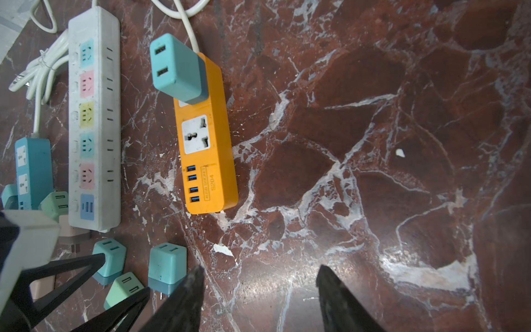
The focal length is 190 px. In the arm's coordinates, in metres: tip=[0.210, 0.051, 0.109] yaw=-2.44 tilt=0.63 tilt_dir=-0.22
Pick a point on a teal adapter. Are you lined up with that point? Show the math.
Teal adapter: at (177, 68)
Going straight down, the gripper lands at: (297, 221)
Error right in the image ≈ -0.083 m
Error up in the image ≈ 0.129 m
Image right, in the arm's axes = (cos(yaw), sin(yaw)) = (cos(-2.44), sin(-2.44)) = (-0.764, -0.645)
Image up, in the arm's axes = (-sin(yaw), cos(yaw)) = (0.645, -0.764)
Move = error right · image right + error up · image up = -0.083 · (-0.764, -0.645) + 0.129 · (0.645, -0.764) = (0.147, -0.045) m
Target = tip + move = (0.210, 0.051) + (0.147, -0.045) = (0.357, 0.006) m
Length of the move = √(0.147² + (-0.045)²) = 0.154 m
Lined up (within 0.02 m)? 0.154 ≥ 0.02, so no
